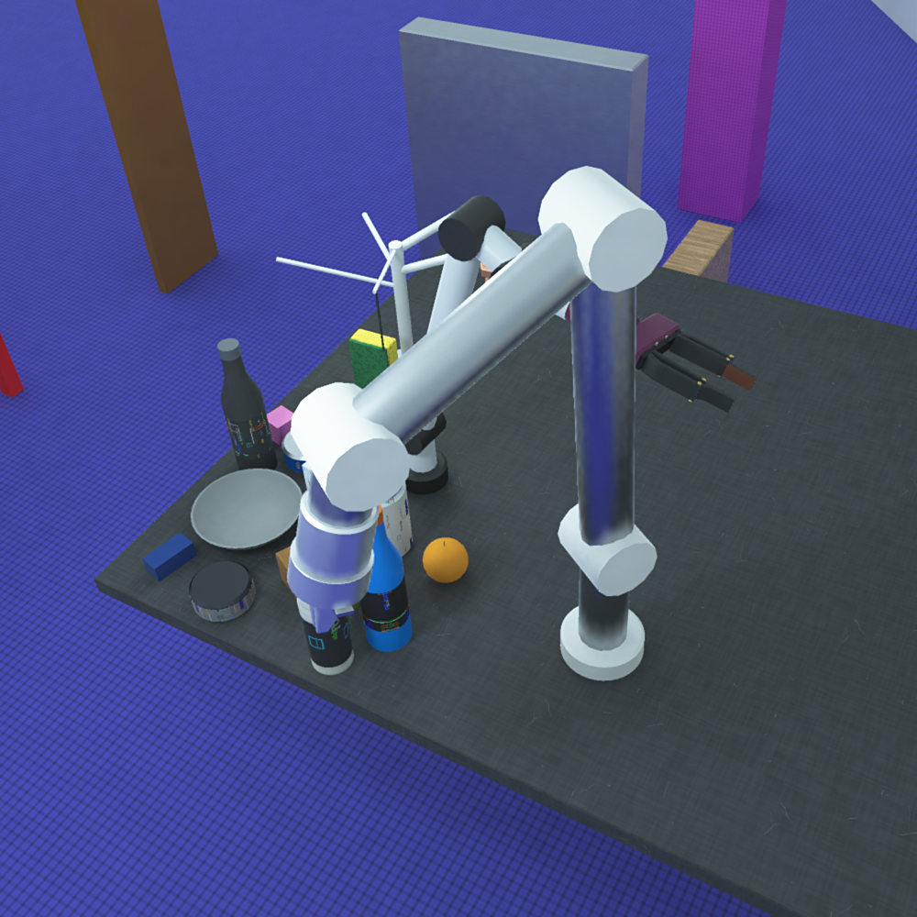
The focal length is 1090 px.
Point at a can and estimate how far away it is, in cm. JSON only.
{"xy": [222, 591], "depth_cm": 145.3}
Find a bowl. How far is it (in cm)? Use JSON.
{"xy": [247, 509], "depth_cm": 161.0}
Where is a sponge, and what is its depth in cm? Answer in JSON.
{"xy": [370, 356], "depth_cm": 164.2}
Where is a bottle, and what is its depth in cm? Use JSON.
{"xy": [386, 596], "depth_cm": 133.6}
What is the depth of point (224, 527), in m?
1.58
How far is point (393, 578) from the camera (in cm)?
132.3
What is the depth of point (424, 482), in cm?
159.4
